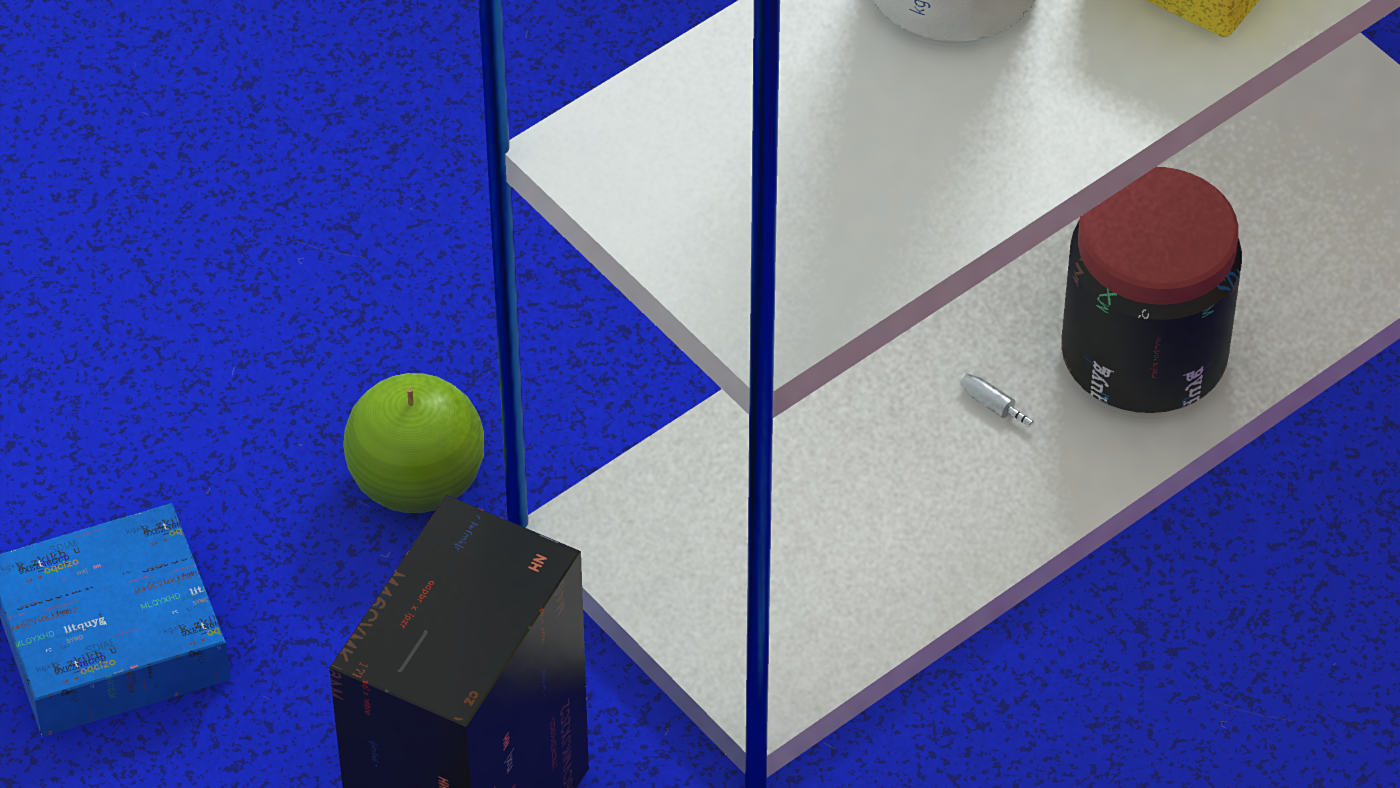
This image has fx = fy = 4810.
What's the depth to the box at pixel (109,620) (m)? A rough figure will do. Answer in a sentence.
The camera sees the box at pixel (109,620) at a depth of 2.1 meters.
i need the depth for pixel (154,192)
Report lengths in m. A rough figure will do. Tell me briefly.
The camera sees pixel (154,192) at a depth of 2.3 meters.
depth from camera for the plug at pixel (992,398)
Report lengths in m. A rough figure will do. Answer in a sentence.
The camera depth at the plug at pixel (992,398) is 2.2 meters.
